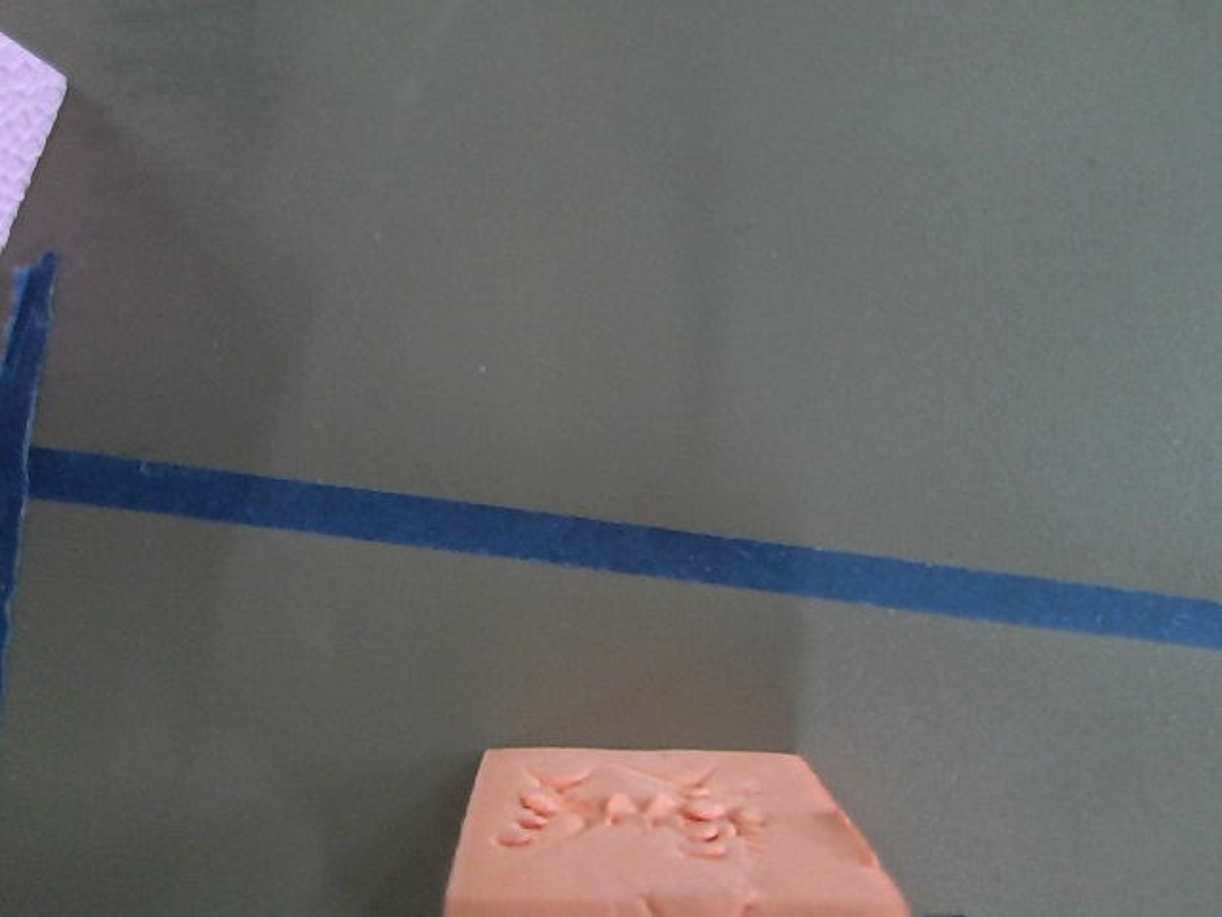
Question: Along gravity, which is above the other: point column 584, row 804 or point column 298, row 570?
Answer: point column 584, row 804

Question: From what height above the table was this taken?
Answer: about 173mm

